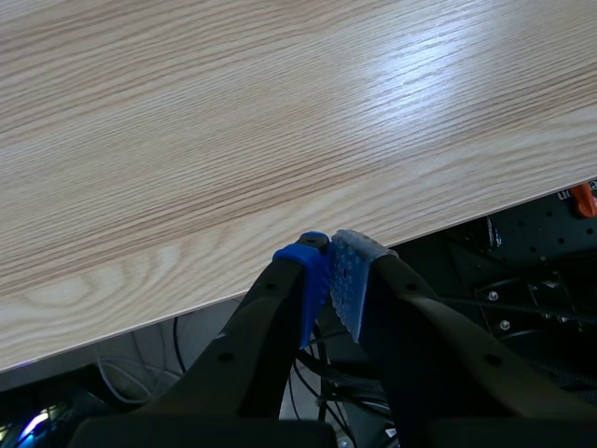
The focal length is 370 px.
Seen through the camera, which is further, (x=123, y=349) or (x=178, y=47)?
(x=123, y=349)

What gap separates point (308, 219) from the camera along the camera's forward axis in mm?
183

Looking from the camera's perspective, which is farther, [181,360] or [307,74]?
[181,360]

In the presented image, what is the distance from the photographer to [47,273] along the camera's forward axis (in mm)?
192

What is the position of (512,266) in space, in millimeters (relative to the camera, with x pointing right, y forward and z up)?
(216, 373, -36)

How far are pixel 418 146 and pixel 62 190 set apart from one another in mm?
190

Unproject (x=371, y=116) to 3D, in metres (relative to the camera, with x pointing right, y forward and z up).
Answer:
(0.036, 0.187, 0.059)

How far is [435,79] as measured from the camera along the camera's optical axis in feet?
0.612

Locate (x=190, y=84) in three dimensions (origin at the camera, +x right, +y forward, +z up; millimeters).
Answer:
(-61, 201, 81)

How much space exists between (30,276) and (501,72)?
0.875ft

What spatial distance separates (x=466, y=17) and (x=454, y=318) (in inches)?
7.16

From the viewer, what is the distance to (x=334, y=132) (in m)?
0.188

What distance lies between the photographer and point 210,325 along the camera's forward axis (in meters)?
0.897

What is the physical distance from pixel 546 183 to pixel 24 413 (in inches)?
41.04

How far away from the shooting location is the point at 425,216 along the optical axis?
17.7 cm

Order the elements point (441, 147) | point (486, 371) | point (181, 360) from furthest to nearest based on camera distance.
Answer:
point (181, 360), point (441, 147), point (486, 371)

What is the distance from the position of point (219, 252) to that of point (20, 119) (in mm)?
144

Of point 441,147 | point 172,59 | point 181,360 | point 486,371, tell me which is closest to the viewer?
point 486,371

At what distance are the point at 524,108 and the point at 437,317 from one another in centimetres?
15.4

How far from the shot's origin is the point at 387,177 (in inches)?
7.16

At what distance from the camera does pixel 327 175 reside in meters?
0.185

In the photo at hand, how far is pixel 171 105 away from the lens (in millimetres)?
200

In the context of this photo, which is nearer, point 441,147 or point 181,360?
point 441,147
